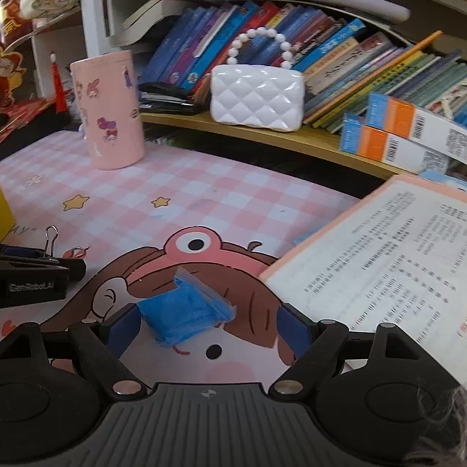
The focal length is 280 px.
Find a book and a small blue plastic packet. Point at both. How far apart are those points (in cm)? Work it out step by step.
Book: at (313, 53), depth ≈ 28.2 cm
Small blue plastic packet: at (179, 314), depth ≈ 16.4 cm
Offset across the image ≈ 33.5 cm
Depth offset = 28.2 − 16.4 = 11.8 cm
Straight-line distance = √(offset across the image² + depth offset²) = √(33.5² + 11.8²) = 35.5 cm
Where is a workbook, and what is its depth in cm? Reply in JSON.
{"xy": [420, 256], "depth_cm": 15.3}
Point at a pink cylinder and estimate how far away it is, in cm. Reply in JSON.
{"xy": [105, 83], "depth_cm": 28.2}
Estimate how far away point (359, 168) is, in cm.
28.4
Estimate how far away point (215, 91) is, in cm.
33.0
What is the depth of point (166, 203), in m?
0.291
